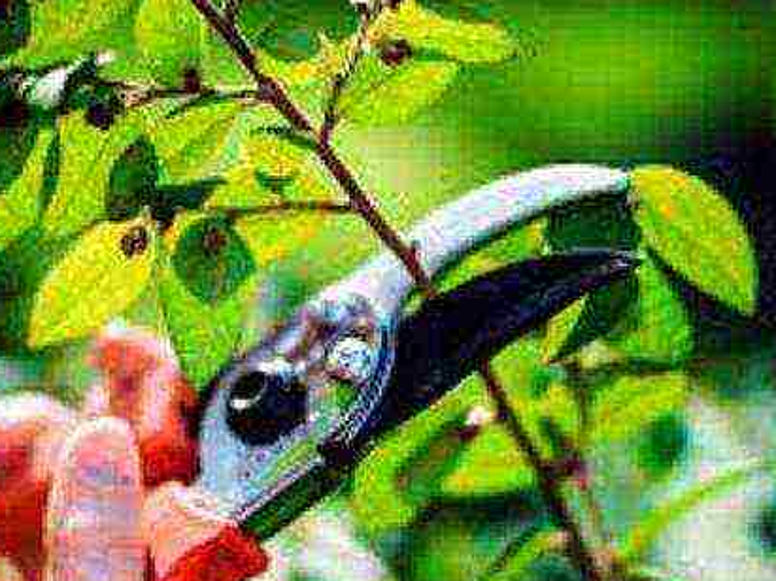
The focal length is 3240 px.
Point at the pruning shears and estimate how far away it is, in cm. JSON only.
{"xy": [367, 376], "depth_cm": 74.2}
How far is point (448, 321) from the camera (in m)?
0.73
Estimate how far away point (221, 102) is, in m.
0.68
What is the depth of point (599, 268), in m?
0.70
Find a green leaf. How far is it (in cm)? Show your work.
Pixel: (697, 234)
Opposite edges: (641, 168), (756, 306)
Apparent size = sqrt((756 - 641)^2 + (306 - 168)^2) = 180 px
Real size: about 4.0 cm
Distance = focal length * real size / apparent size = 3240 * 4.0 / 180 = 72.0 cm
